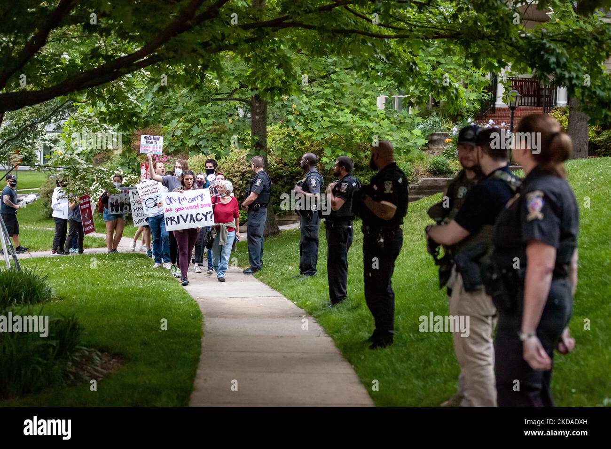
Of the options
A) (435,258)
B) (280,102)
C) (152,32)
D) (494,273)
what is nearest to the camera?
(494,273)

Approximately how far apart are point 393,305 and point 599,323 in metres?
2.01

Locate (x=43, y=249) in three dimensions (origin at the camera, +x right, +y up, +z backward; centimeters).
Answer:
(-743, -71, -2034)

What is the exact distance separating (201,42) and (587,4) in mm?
3993

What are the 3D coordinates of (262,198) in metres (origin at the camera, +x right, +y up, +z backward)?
(-0.84, 0.51, -14.17)

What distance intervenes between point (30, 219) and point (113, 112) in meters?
23.4

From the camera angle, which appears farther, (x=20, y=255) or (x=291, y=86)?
(x=20, y=255)

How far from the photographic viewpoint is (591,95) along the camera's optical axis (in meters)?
7.51

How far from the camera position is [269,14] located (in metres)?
9.60

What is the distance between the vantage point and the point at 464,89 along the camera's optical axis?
15719 mm

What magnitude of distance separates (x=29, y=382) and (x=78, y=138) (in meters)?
11.3

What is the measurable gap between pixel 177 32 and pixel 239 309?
4631 millimetres

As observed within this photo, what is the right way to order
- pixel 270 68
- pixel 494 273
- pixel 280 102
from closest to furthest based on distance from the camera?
pixel 494 273 < pixel 270 68 < pixel 280 102

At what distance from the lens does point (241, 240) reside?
21359 millimetres

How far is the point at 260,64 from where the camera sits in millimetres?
9844

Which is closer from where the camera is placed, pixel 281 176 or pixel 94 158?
pixel 281 176

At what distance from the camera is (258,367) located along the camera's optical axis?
705cm

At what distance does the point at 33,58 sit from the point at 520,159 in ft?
21.3

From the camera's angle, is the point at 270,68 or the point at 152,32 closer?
the point at 152,32

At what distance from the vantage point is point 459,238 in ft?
16.0

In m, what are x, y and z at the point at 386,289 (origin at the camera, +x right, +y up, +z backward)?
(0.84, -0.68, -7.48)

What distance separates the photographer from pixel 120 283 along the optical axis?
39.3ft

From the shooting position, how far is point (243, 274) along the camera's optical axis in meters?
14.4
